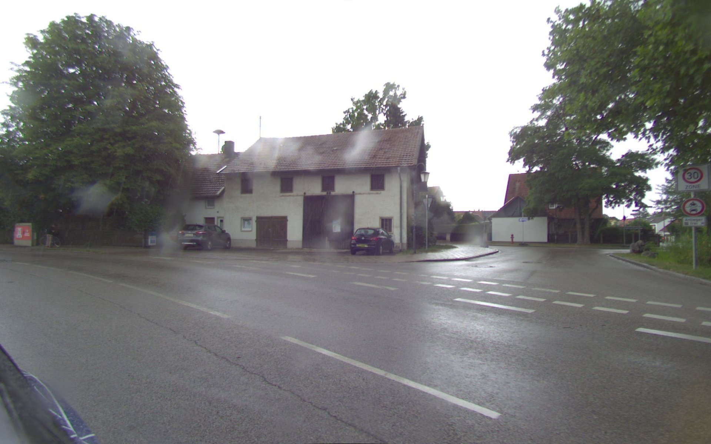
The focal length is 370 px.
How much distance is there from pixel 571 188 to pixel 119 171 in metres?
34.1

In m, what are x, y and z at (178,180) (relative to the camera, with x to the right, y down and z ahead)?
(-11.77, -2.67, 25.36)

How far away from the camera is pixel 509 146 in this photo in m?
38.6

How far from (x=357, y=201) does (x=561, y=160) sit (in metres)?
18.5

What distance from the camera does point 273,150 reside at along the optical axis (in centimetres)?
2942

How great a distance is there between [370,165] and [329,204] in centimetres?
380

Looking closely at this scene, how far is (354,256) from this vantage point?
19062 mm

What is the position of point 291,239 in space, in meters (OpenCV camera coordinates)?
(-4.04, 1.26, 25.52)

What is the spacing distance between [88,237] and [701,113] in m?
30.7

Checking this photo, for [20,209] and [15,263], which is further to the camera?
[20,209]

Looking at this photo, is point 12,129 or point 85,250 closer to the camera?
point 85,250

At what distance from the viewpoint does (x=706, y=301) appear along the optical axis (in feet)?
22.5

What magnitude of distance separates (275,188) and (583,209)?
31.5 metres

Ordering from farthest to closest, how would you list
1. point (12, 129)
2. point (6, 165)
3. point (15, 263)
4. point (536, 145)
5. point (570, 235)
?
1. point (570, 235)
2. point (536, 145)
3. point (12, 129)
4. point (6, 165)
5. point (15, 263)

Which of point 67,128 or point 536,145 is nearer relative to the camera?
point 67,128

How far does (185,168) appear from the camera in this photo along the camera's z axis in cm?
2676

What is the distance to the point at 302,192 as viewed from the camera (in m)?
25.4

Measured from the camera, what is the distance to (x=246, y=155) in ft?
95.6

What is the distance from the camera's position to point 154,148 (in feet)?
74.0

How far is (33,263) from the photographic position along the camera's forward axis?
15.5 meters

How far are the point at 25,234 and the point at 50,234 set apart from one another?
3.55 meters

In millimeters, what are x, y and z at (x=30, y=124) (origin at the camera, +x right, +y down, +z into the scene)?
(-17916, -5258, 20704)

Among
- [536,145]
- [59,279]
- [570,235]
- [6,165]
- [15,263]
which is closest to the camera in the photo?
[59,279]
